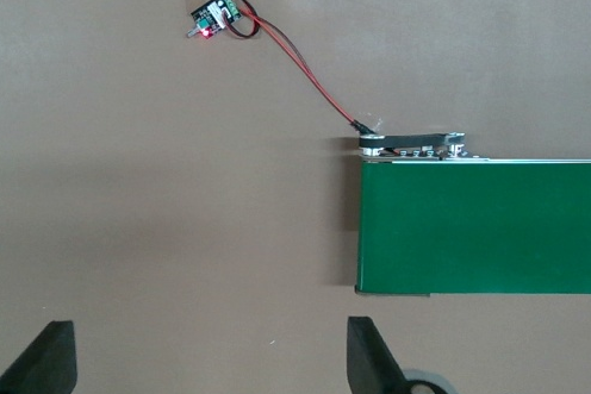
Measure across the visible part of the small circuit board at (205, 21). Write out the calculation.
Physical span ≈ 6.5 cm
Opposite edges: (187, 34), (234, 3)
Span in pixels = √((234 − 187)² + (34 − 3)²) = 56 px
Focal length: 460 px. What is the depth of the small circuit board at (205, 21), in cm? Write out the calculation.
Distance = focal length × physical span / span in pixels = 460 × 6.5 / 56 = 53.4 cm
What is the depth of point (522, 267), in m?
0.50
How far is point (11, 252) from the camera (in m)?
0.60
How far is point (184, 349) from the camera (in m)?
0.61
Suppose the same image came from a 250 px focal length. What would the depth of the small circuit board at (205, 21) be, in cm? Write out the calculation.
Distance = focal length × physical span / span in pixels = 250 × 6.5 / 56 = 29.0 cm
